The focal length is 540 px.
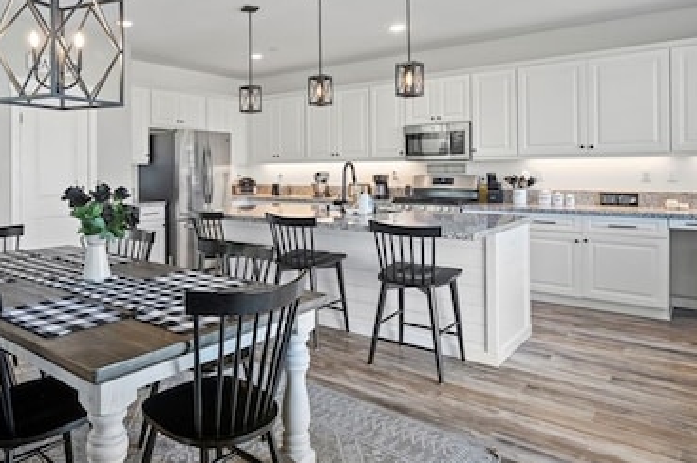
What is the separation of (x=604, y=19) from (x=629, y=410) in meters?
3.91

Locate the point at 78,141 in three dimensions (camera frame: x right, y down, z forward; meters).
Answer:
(-2.74, -0.91, 5.09)

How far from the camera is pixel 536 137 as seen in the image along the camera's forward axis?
5.87m

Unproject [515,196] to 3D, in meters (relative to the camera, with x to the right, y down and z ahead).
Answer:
(1.68, -0.40, 6.04)

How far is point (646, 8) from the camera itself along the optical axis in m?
5.28

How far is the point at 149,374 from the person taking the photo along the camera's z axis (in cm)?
165

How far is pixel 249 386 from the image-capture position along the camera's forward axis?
1838mm

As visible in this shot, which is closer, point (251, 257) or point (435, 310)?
point (251, 257)

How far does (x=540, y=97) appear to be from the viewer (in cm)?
580

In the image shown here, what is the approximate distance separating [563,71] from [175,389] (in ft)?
16.4

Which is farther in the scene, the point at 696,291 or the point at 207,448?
the point at 696,291

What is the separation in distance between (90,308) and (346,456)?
4.34ft

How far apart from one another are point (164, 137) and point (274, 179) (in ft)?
6.97

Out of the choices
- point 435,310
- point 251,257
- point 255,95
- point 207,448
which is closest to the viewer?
point 207,448

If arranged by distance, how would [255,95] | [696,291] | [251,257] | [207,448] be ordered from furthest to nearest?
[696,291] > [255,95] > [251,257] > [207,448]

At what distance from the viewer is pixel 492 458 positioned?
2678 mm

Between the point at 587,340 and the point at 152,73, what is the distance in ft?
17.5

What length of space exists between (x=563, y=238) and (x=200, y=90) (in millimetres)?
4767

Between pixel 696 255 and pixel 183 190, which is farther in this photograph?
pixel 183 190

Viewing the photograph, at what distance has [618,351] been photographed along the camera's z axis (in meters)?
4.26

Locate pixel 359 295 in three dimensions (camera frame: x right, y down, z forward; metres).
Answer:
(0.05, 0.46, 4.27)

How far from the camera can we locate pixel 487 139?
6.15 metres

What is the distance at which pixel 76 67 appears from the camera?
7.69 feet
